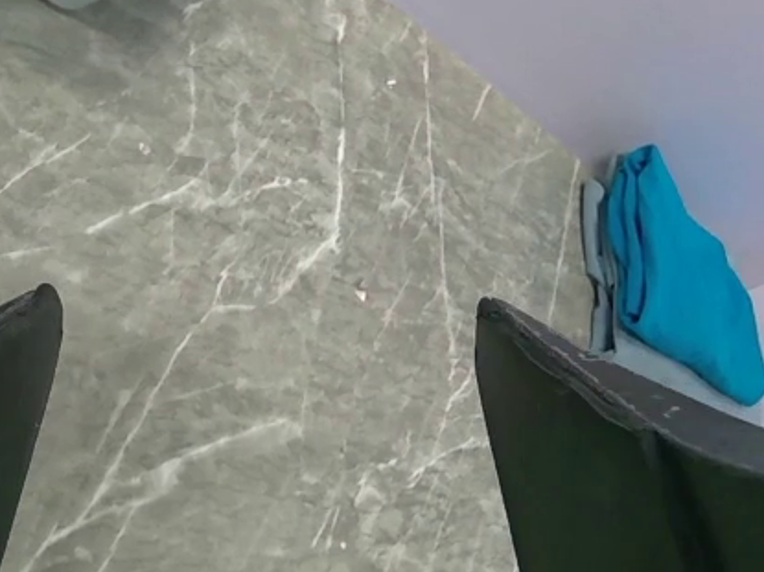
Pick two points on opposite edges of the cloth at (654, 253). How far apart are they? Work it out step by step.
Physical span ~ 24.1 cm
Endpoints: (614, 176), (729, 396)
Span in the image = sqrt((729 - 614)**2 + (396 - 176)**2) = 248 px
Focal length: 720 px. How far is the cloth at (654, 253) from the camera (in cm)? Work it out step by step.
Depth = focal length * physical span / span in the image = 720 * 24.1 / 248 = 70.0 cm
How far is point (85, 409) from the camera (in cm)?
34.6
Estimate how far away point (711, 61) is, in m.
0.631
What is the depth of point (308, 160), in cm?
50.2
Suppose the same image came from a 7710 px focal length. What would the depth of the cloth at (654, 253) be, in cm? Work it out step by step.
Depth = focal length * physical span / span in the image = 7710 * 24.1 / 248 = 749.2 cm
